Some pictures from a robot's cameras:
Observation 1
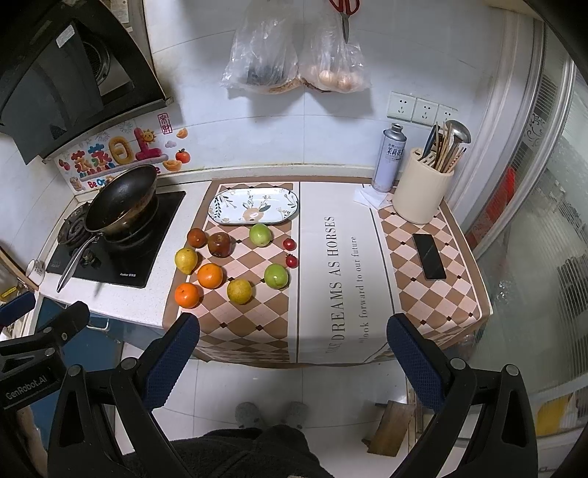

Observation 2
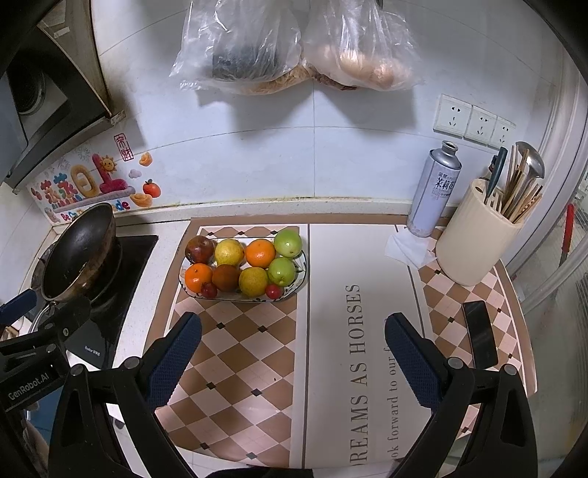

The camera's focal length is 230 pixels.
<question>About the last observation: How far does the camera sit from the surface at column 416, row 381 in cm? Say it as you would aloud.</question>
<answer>Seven centimetres.</answer>
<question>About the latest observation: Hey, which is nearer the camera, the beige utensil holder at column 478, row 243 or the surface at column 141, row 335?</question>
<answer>The beige utensil holder at column 478, row 243.</answer>
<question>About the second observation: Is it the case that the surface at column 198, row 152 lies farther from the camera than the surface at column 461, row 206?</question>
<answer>Yep.</answer>
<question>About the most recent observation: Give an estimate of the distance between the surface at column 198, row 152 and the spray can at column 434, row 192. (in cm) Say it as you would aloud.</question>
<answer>Fifty-three centimetres.</answer>
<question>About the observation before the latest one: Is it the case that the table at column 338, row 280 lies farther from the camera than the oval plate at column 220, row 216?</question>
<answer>Nope.</answer>
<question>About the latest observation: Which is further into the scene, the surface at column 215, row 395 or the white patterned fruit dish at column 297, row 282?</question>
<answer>The white patterned fruit dish at column 297, row 282.</answer>
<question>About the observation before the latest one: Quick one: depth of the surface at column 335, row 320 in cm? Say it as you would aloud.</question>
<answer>Forty-eight centimetres.</answer>
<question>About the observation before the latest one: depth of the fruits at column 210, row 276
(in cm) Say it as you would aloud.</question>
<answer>Fifty-one centimetres.</answer>
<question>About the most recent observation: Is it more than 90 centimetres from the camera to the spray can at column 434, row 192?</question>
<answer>Nope.</answer>
